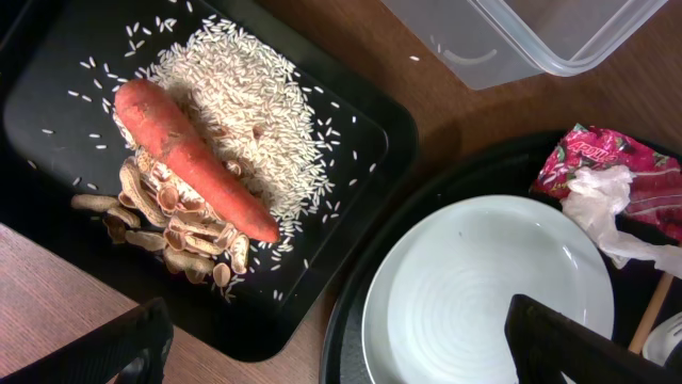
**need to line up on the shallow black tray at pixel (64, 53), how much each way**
7.2 in to the left / 2.2 in up

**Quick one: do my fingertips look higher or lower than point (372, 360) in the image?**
higher

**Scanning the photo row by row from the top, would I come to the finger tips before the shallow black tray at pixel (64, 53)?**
no

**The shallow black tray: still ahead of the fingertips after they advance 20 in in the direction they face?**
no

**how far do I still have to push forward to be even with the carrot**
4.8 in

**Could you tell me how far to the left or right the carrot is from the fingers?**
3.6 in to the left

